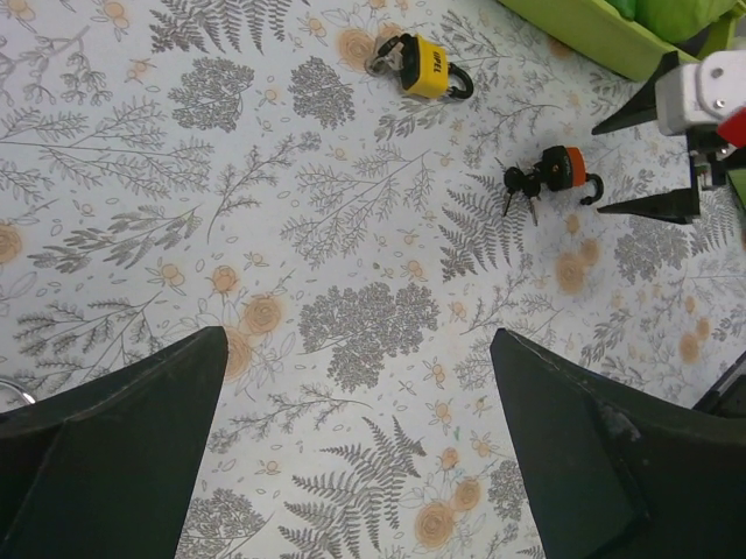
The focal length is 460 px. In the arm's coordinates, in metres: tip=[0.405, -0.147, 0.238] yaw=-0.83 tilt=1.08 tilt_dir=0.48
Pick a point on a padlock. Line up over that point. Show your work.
Padlock: pixel (423, 66)
Spot straight below the gripper: (239, 345)
Offset right in the picture: about 0.139 m
Offset up in the picture: about 0.241 m
Picture right, in the arm's axes = (cos(yaw), sin(yaw)) = (cos(-0.83), sin(-0.83)) = (0.675, -0.738)
Picture up, in the arm's axes = (-sin(yaw), cos(yaw)) = (0.738, 0.675)
Move = offset right * picture right + offset up * picture up = 0.139 * (0.675, -0.738) + 0.241 * (0.738, 0.675) = (0.272, 0.060) m
New position = tip + move = (0.405, -0.147) + (0.272, 0.060) = (0.677, -0.087) m
Length of the move = sqrt(0.272^2 + 0.060^2) = 0.279 m
Lined up before the move (within 0.02 m)? 0.279 >= 0.02, so no
